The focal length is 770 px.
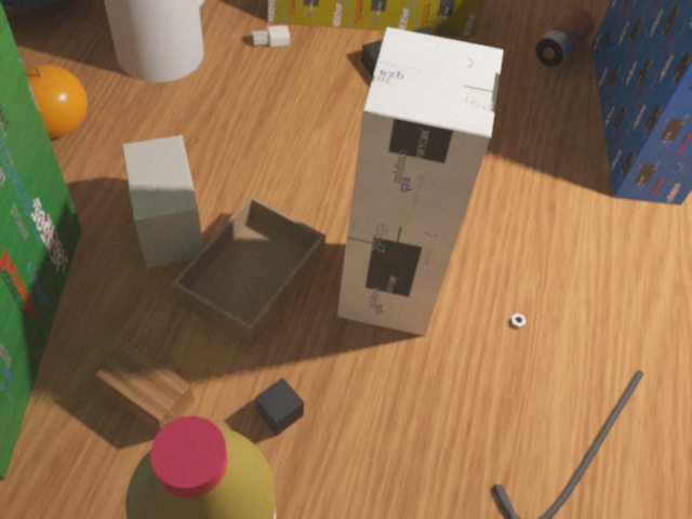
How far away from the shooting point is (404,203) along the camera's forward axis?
1.474 ft

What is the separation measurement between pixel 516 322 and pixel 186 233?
0.254m

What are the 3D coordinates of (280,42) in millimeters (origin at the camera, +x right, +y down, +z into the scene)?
(-62, -207, 729)

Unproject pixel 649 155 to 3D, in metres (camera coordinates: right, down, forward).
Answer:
(0.242, -0.083, 0.611)

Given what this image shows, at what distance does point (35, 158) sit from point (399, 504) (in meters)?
0.325

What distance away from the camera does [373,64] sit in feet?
2.322

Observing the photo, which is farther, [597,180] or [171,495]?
[597,180]

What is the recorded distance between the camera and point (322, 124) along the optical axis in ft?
2.236

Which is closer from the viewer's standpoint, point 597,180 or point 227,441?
point 227,441

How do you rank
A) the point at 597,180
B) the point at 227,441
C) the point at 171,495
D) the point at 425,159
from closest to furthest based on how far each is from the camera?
the point at 171,495 → the point at 227,441 → the point at 425,159 → the point at 597,180

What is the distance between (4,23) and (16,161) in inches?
3.19

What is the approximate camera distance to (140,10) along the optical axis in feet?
2.072

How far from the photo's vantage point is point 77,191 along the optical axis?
620mm

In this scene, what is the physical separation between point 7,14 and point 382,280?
0.437 m

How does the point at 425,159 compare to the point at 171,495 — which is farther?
the point at 425,159

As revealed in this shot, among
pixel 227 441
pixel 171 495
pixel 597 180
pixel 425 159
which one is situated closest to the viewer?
pixel 171 495

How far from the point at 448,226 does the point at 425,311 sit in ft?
0.329

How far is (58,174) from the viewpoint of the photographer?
538 mm

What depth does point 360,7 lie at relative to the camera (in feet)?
2.414

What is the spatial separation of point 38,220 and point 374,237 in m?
0.224

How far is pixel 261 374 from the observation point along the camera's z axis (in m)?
0.541

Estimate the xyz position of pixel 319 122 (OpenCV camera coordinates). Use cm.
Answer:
(-2.4, -12.2, 68.3)

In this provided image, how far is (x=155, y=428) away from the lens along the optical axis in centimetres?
50.8
